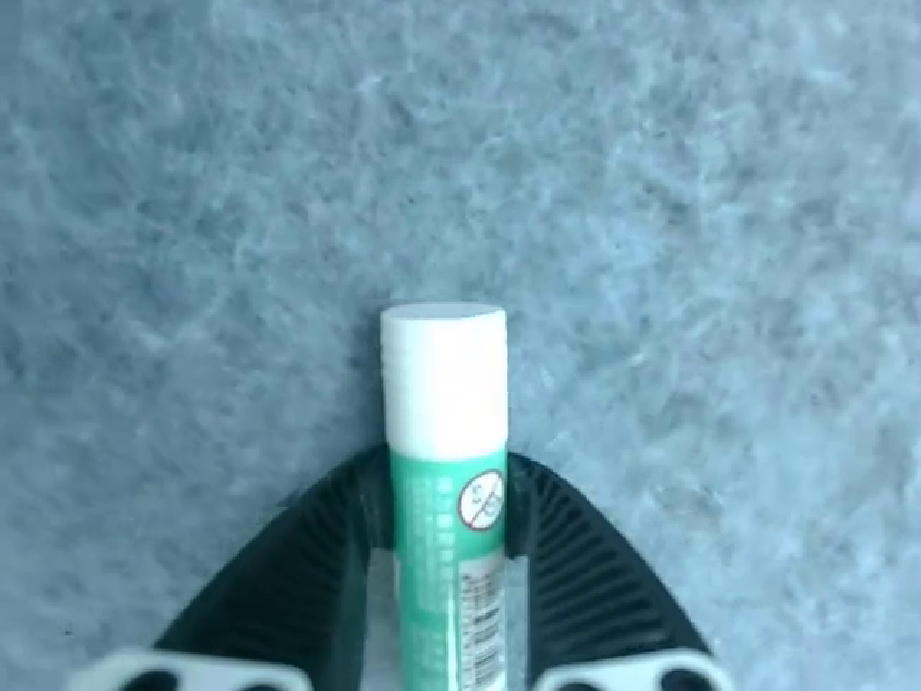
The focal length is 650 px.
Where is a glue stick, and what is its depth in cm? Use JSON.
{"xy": [443, 367], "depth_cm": 9.8}
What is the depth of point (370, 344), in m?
0.112
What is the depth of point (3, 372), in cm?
11.2
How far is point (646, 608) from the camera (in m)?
0.086
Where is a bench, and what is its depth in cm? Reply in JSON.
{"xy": [720, 216], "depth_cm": 10.7}
